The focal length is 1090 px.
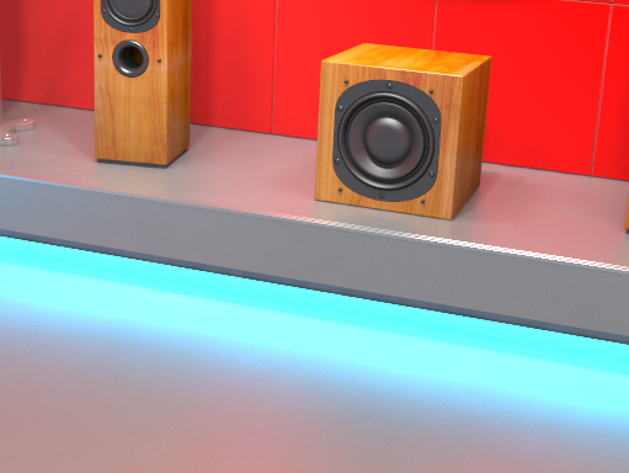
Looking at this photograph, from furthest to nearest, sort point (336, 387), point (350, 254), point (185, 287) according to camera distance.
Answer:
point (185, 287) > point (350, 254) > point (336, 387)

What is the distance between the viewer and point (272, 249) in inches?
105

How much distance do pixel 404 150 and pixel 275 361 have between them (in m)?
0.62

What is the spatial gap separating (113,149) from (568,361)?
1.34 meters

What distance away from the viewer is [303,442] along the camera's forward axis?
6.95 feet

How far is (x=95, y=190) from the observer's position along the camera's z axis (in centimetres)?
279

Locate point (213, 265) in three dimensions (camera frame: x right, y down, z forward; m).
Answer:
(-0.27, 0.08, 2.97)

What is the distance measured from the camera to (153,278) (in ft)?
9.53

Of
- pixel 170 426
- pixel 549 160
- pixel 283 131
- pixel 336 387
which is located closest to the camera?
pixel 170 426

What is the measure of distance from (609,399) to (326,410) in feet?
2.03

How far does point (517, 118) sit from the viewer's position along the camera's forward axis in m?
3.16

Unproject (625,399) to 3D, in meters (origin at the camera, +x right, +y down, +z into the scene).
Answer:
(0.67, 0.35, 2.35)

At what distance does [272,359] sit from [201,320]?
269mm

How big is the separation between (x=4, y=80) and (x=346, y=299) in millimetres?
1610

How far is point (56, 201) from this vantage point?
284 centimetres

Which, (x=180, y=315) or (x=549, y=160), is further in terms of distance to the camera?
(x=549, y=160)

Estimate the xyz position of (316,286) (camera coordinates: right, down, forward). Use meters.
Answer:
(0.01, 0.13, 2.88)

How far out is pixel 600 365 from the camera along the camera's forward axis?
2.51 meters

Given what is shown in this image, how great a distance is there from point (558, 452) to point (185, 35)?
158 cm

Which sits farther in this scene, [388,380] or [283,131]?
[283,131]

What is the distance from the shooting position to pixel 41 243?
123 inches

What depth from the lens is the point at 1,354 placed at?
244 centimetres

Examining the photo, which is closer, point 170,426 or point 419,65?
point 170,426
